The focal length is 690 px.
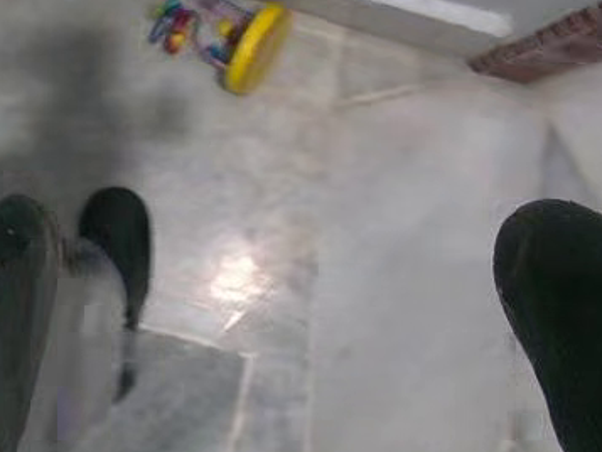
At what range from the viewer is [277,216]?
2.147 feet

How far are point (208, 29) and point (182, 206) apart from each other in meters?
0.166

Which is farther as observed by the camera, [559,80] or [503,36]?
[559,80]

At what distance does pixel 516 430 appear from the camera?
27.90 inches

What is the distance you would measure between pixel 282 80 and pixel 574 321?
58.2 centimetres

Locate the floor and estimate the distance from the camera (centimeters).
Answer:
(388, 297), 67.8 centimeters

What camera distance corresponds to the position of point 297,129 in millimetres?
653

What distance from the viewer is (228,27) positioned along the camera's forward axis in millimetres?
623

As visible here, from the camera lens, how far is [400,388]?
2.246ft

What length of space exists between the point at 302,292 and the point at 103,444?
0.233 meters

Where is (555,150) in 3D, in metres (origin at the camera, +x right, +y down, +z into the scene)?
(0.246, -0.074, 0.703)

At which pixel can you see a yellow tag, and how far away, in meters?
(223, 31), 0.624 meters

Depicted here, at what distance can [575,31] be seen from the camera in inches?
20.59

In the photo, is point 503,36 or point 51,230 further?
point 503,36

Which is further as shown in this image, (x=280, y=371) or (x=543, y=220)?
(x=280, y=371)

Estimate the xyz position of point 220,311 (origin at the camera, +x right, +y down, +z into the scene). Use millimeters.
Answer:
(-78, 80, 649)

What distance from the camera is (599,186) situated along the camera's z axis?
714 mm

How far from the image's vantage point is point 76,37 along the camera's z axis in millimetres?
610

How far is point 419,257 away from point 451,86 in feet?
0.548
